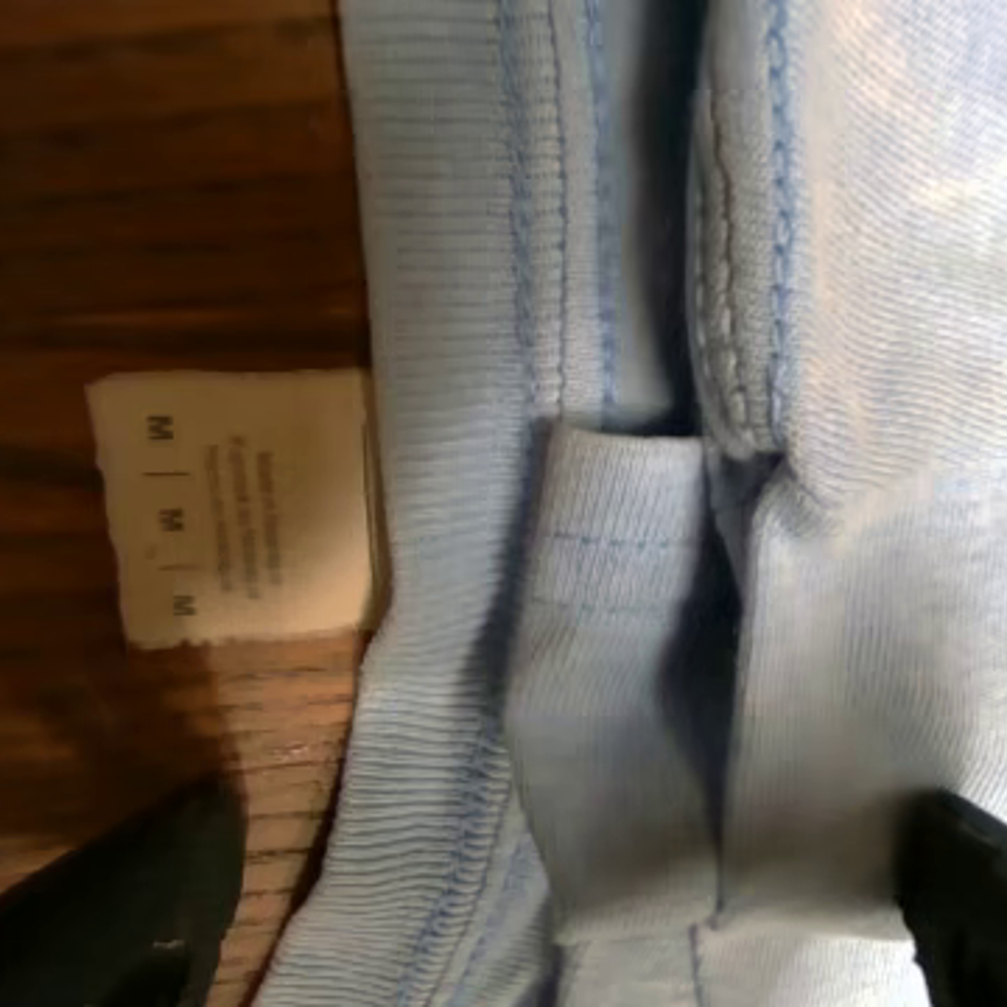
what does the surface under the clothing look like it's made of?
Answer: it looks like it's made of brown wood.
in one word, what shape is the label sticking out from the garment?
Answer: rectangular
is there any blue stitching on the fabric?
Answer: yes, there is
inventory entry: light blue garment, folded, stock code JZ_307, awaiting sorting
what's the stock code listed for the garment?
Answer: it's JZ_307
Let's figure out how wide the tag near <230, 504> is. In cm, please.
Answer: 2.4
